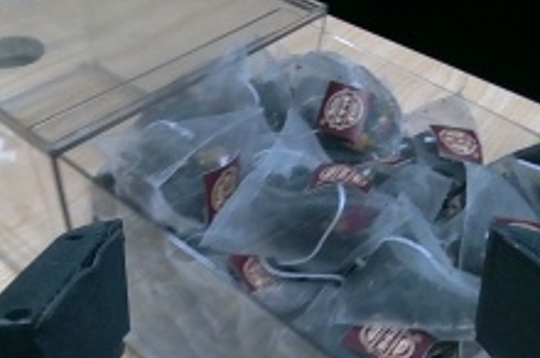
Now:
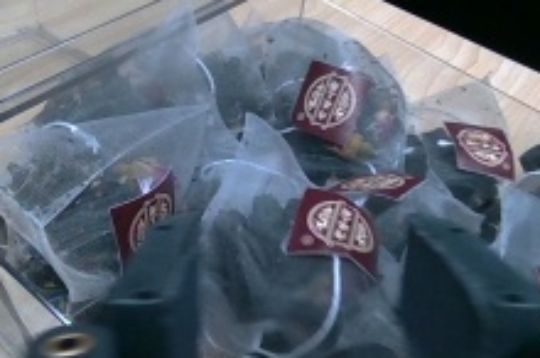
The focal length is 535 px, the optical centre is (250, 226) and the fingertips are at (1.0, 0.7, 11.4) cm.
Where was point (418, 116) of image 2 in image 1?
[410, 122]
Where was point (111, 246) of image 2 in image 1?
[201, 202]
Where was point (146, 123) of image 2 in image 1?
[220, 121]
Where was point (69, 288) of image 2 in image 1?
[177, 226]
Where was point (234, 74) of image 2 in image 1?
[271, 93]
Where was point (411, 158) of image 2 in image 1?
[405, 150]
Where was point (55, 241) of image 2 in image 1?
[166, 196]
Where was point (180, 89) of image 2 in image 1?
[235, 101]
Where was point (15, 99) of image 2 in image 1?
[126, 109]
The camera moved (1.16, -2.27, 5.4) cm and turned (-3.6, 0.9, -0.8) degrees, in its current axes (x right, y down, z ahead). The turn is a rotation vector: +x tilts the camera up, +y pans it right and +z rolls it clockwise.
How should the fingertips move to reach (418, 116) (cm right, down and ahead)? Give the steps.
Same point in image 1: (410, 122)
Lens distortion: small
Corrected for the turn = (410, 122) rotated by (3.6, -0.9, 0.8) degrees = (405, 89)
Shift in y = 89 − 116 = -27 px
Pixels from centre = 89 − 226 = -137 px
Depth = (focal length × move down − pixels from centre × move ahead) ÷ shift = (535 × (-2.27) − (-137) × 5.4) ÷ (-27) = (-1214.45 − (-739.8)) ÷ (-27) = -474.65 ÷ (-27) = 17.6 cm
Right of the camera = (x − centre x) × depth ÷ focal length = (418 − 250) × 17.6 ÷ 535 = 5.5 cm
Down from the camera = (y − centre y) × depth ÷ focal length = (116 − 226) × 17.6 ÷ 535 = -3.6 cm
From the fingertips = (right, down, depth) − fingertips = (5.5, -3.6, 17.6) − (1.0, 0.7, 11.4) = (4.5, -4.3, 6.2) cm
Would the fingertips close on that exact spot? no
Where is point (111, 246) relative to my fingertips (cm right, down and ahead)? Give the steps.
Same point in image 1: (201, 202)
Lens distortion: small
Corrected for the turn = (201, 202) rotated by (3.6, -0.9, 0.8) degrees = (193, 167)
Shift in x = 193 − 111 = 82 px
Pixels from centre = 193 − 250 = -57 px
Depth = (focal length × move right − pixels from centre × move ahead) ÷ shift = (535 × 1.16 − (-57) × 5.4) ÷ 82 = (620.6 − (-307.8)) ÷ 82 = 928.4 ÷ 82 = 11.3 cm
Right of the camera = (x − centre x) × depth ÷ focal length = (111 − 250) × 11.3 ÷ 535 = -2.9 cm
Down from the camera = (y − centre y) × depth ÷ focal length = (246 − 226) × 11.3 ÷ 535 = 0.4 cm
From the fingertips = (right, down, depth) − fingertips = (-2.9, 0.4, 11.3) − (1.0, 0.7, 11.4) = (-3.9, -0.3, -0.1) cm
Would the fingertips close on that exact spot? maybe
